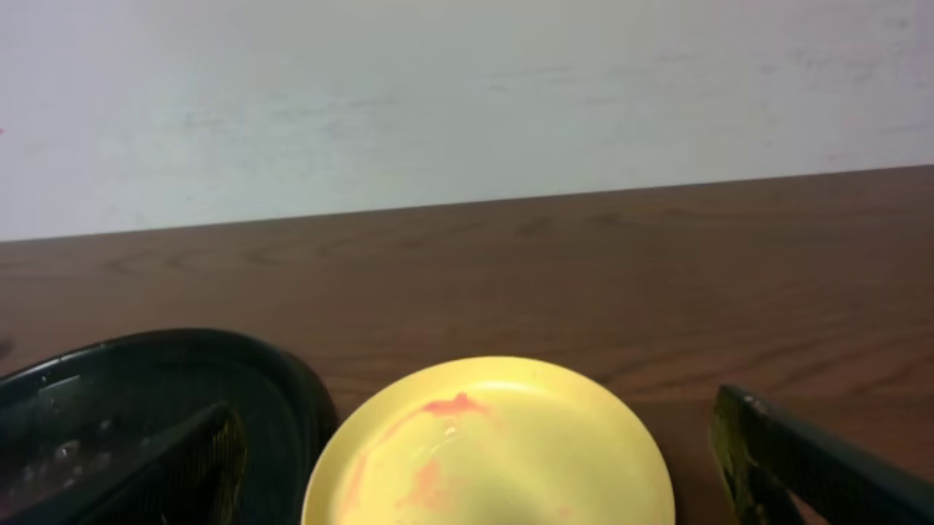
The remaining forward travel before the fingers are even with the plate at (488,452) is 13.8 centimetres.
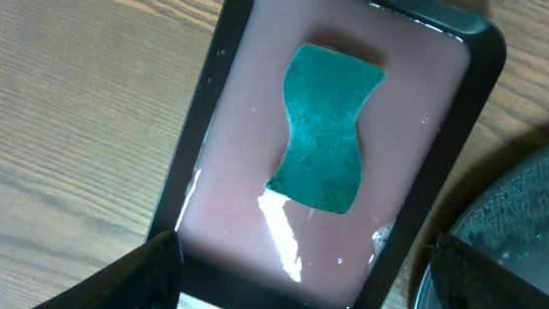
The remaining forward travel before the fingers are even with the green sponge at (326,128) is 14.5 centimetres.
